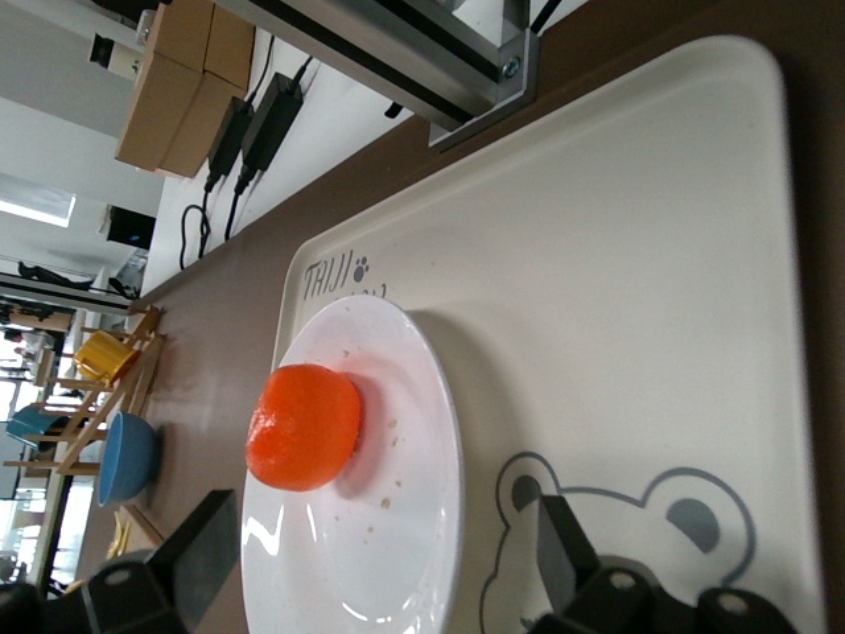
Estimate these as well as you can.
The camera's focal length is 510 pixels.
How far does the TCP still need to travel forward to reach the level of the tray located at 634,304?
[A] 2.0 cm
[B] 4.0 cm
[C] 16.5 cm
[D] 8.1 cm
B
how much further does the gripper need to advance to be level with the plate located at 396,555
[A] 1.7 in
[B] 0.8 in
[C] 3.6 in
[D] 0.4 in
C
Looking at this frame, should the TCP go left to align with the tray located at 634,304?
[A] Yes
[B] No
B
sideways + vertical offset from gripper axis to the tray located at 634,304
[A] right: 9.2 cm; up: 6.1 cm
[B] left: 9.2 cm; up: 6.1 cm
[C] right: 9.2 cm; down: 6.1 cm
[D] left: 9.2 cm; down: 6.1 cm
A
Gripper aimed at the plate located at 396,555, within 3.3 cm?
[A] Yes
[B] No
B
